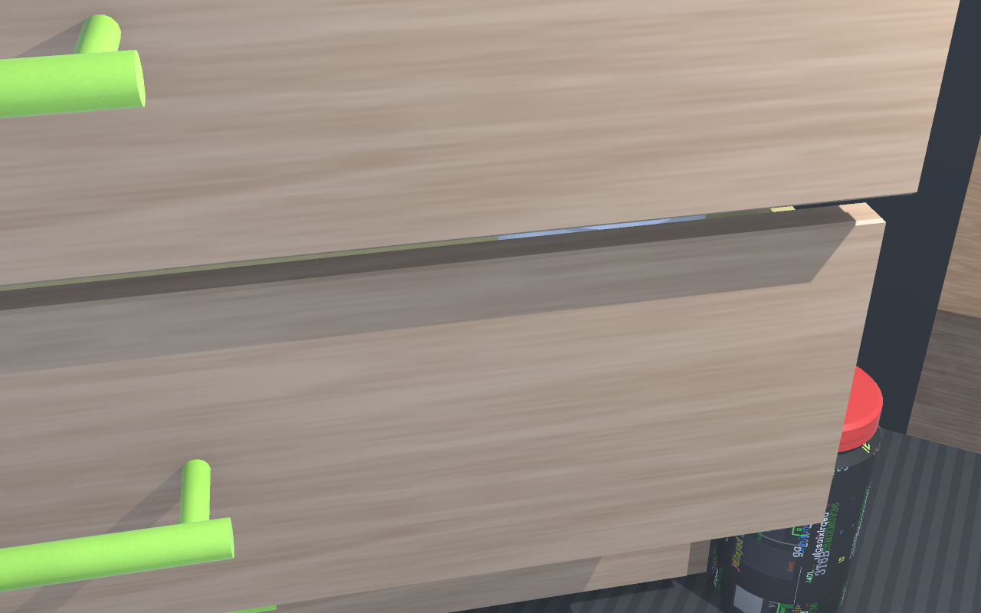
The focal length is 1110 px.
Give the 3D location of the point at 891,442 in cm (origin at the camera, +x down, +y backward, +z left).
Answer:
(7.9, -64.6, -23.4)

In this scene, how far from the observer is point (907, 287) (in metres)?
1.768

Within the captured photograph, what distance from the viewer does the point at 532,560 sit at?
0.366 metres

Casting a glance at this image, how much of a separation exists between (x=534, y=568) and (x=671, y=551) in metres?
0.068

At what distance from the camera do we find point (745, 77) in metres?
0.274

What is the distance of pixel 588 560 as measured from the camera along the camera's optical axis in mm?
523

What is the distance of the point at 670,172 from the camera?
284mm

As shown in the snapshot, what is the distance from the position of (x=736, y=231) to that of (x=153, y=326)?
163 mm

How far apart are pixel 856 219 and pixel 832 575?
9.67 inches

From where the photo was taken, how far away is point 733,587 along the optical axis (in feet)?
1.729

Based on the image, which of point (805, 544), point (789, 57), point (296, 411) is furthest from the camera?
point (805, 544)

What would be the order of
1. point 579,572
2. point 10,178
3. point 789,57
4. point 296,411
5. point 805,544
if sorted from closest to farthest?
1. point 10,178
2. point 789,57
3. point 296,411
4. point 805,544
5. point 579,572

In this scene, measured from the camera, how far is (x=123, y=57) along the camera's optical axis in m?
0.211

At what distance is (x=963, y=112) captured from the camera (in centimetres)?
159.7

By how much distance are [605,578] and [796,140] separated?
0.302m

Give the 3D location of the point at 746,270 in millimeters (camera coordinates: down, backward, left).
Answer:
(-11, -320, -74)

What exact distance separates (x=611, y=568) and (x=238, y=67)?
0.353m

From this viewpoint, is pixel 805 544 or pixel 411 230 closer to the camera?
pixel 411 230

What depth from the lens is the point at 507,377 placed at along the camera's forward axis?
324 mm

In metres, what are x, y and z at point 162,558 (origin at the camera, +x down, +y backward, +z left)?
(0.066, -0.289, 0.086)

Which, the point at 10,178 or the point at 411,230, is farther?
the point at 411,230

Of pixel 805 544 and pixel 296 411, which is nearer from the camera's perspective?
pixel 296 411

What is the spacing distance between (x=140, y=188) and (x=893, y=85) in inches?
7.43
